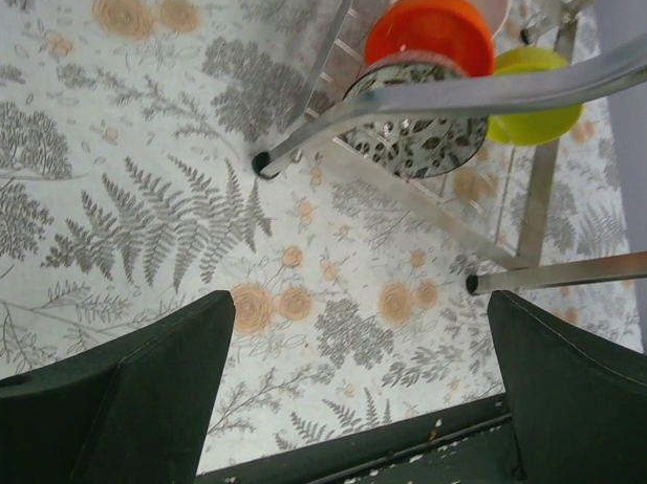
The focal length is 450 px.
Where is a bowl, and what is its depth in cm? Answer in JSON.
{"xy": [434, 23], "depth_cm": 35.3}
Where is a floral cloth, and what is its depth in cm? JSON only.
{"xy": [113, 90], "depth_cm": 31.9}
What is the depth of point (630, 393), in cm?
7.0
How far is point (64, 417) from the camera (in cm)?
6.6
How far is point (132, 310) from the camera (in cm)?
30.6
